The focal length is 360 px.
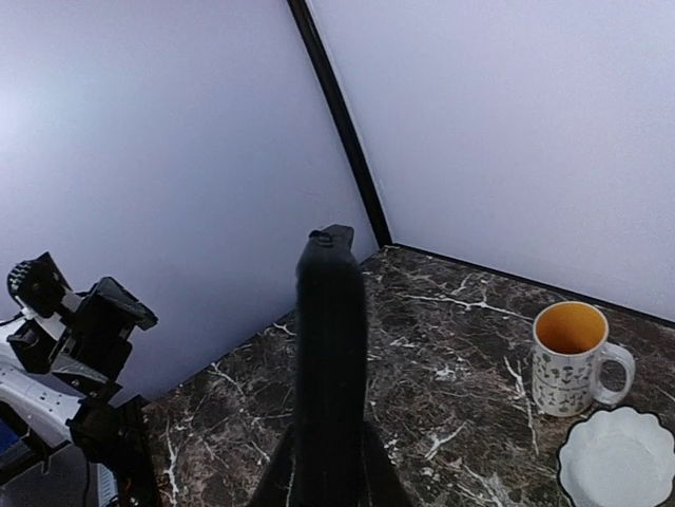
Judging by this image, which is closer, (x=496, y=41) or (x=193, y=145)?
(x=496, y=41)

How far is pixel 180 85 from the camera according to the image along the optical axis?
2.057ft

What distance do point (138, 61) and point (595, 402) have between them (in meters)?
0.925

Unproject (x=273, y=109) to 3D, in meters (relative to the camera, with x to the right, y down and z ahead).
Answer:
(-0.118, -0.317, 0.744)

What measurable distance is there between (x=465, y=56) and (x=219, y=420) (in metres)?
0.732

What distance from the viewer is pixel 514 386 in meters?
0.421

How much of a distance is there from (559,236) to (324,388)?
23.74 inches

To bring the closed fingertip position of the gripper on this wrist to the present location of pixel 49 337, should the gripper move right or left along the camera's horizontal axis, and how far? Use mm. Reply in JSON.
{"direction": "left", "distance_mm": 330}

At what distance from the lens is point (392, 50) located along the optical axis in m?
0.605

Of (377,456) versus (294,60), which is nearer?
(377,456)

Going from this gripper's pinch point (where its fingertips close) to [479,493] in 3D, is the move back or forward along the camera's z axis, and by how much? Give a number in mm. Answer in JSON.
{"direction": "forward", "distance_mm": 221}

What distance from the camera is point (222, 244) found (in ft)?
2.435

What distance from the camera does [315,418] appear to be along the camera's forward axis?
59 mm

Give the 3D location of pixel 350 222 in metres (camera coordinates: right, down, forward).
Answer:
(0.058, -0.081, 0.907)

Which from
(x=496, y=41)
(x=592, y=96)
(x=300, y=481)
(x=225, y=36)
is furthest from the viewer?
(x=225, y=36)

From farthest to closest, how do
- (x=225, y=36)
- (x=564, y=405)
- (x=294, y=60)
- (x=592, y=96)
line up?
(x=294, y=60)
(x=225, y=36)
(x=592, y=96)
(x=564, y=405)

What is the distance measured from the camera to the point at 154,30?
22.36 inches

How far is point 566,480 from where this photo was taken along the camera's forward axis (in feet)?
0.832

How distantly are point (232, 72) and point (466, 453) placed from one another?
2.572 feet

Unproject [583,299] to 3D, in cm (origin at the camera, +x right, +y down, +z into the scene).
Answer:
(42.7, 7.5, 49.5)

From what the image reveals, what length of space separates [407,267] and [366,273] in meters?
0.097

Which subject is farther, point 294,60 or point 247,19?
point 294,60

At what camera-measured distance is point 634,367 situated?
0.269 m

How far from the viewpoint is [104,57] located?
20.91 inches

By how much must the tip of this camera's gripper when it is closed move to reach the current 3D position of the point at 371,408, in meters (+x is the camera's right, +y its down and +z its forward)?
(0.063, 0.169, 0.393)

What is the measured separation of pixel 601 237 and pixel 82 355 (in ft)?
2.265

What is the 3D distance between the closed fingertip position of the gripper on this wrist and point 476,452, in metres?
0.371
